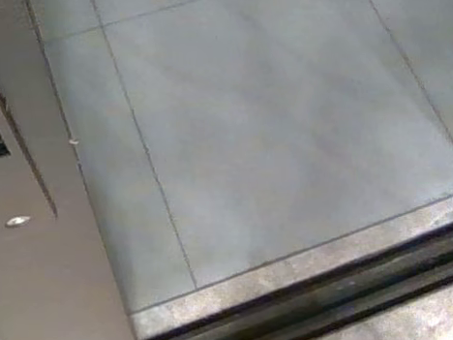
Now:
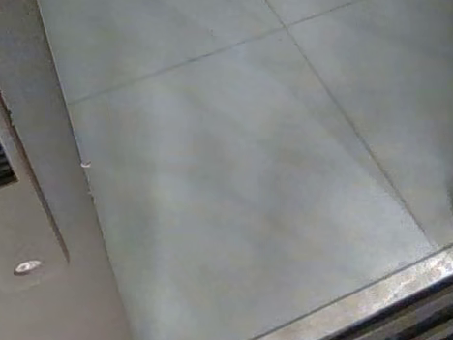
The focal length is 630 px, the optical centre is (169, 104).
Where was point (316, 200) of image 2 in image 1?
[364, 128]
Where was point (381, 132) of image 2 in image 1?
[433, 68]
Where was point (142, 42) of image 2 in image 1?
out of view
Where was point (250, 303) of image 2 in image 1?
[296, 219]
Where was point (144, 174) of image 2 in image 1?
[202, 91]
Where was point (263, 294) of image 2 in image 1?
[309, 212]
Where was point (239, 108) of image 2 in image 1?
[296, 34]
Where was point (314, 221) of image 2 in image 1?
[361, 148]
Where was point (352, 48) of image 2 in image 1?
out of view
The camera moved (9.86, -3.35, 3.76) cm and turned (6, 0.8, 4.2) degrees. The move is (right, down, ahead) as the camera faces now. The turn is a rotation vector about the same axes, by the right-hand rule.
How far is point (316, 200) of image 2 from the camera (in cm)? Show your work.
Match in image 1: (364, 128)
Lens distortion: small
With the camera's turn undone = (364, 128) rotated by (-6, -0.8, -4.2) degrees = (360, 180)
Shift in x = 360 - 316 = 44 px
Pixels from centre = 360 - 169 = 191 px
Depth = (focal length * move right - pixels from centre * move ahead) / shift = (630 * 9.86 - 191 * 3.76) / 44 = (6211.8 - 718.16) / 44 = 5493.64 / 44 = 124.9 cm
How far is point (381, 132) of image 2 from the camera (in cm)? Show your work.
Match in image 1: (433, 68)
Lens distortion: small
With the camera's turn undone = (433, 68) rotated by (-6, -0.8, -4.2) degrees = (421, 115)
Shift in x = 421 - 381 = 40 px
Pixels from centre = 421 - 169 = 252 px
Depth = (focal length * move right - pixels from centre * move ahead) / shift = (630 * 9.86 - 252 * 3.76) / 40 = (6211.8 - 947.52) / 40 = 5264.28 / 40 = 131.6 cm
